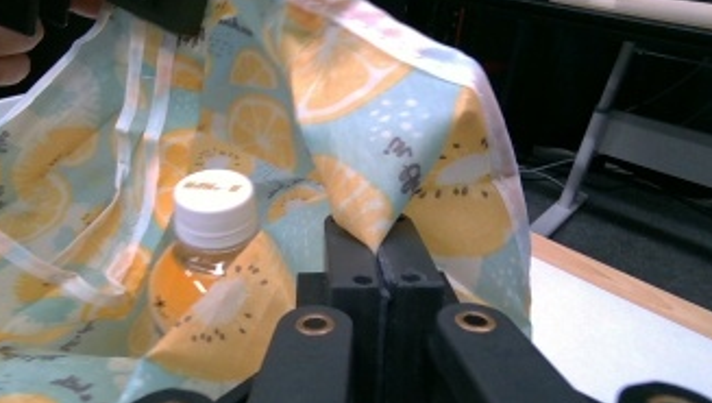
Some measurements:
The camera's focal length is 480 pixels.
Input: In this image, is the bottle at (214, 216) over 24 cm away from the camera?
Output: No
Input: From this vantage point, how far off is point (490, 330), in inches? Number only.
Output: 2.7
